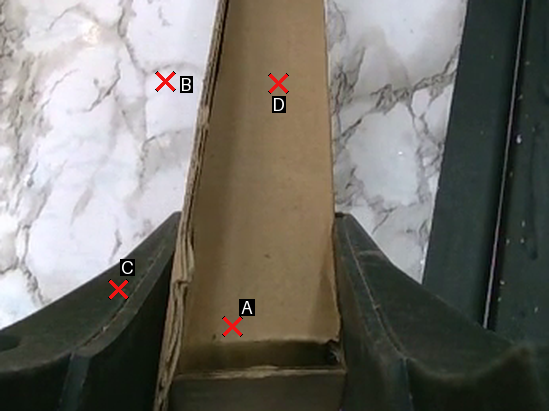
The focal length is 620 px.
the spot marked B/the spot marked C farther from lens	spot marked B
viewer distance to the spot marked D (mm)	165
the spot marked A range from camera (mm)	116
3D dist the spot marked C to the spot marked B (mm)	269
